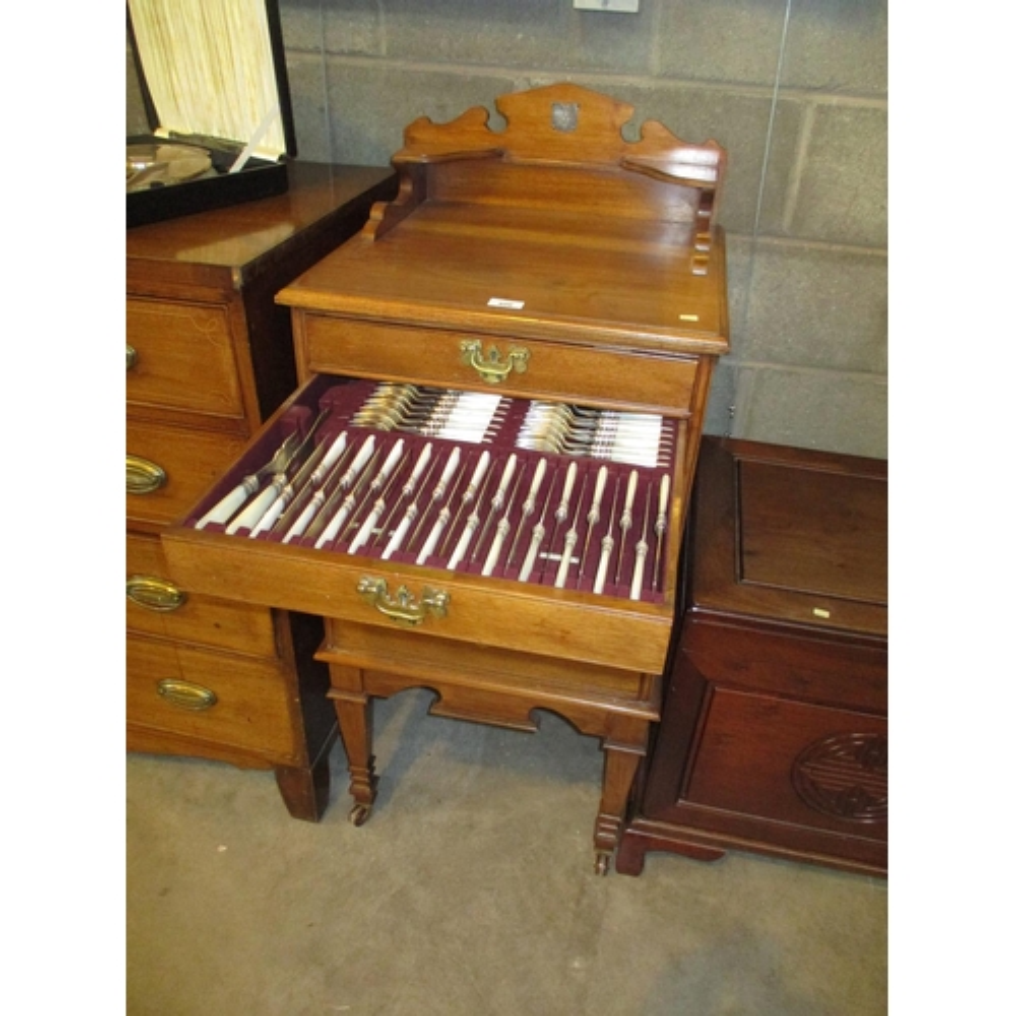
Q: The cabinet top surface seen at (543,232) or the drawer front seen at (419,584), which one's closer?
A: drawer front
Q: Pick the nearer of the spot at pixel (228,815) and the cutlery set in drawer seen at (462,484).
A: cutlery set in drawer seen at (462,484)
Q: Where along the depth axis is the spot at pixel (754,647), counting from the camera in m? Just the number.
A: 1.28
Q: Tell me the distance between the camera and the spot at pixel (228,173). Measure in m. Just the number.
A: 1.36
